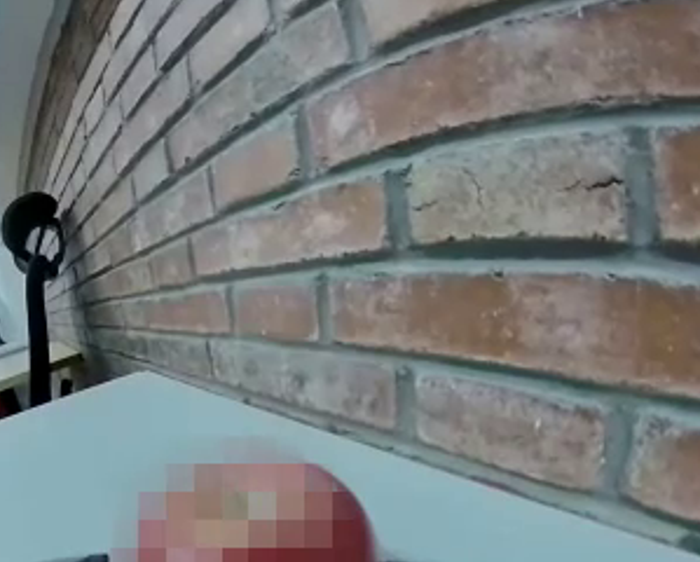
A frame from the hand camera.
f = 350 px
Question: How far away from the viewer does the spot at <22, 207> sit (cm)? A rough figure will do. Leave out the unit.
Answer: 56

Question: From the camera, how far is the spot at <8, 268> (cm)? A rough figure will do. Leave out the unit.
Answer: 158

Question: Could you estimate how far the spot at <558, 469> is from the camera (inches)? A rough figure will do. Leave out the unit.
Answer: 6

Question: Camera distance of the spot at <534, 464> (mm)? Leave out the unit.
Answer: 172

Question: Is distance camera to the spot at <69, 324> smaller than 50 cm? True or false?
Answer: False.

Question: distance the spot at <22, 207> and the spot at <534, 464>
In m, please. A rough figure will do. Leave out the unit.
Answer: 0.90

